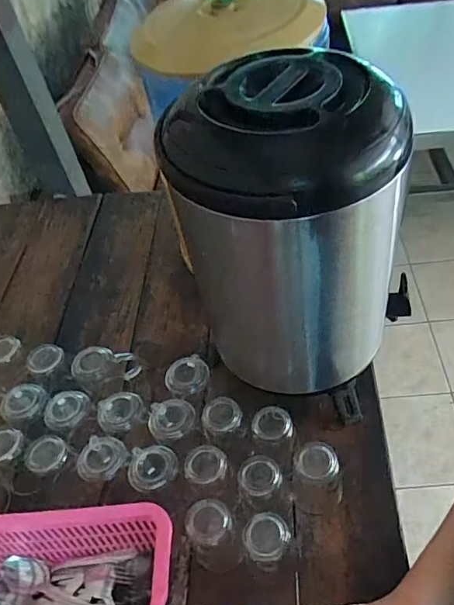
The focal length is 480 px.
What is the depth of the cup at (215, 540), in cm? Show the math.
Edge pixels: (204, 499), (219, 572)
True size ≈ 9.0 cm
Apparent size = √((219 - 204)² + (572 - 499)²) = 75 px
Distance = focal length × true size / apparent size = 480 × 9.0 / 75 = 57.6 cm
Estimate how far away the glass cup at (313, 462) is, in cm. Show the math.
Edge pixels: (293, 466), (340, 466)
True size ≈ 6.1 cm
Apparent size = 340 - 293 = 47 px
Distance = focal length × true size / apparent size = 480 × 6.1 / 47 = 62.3 cm
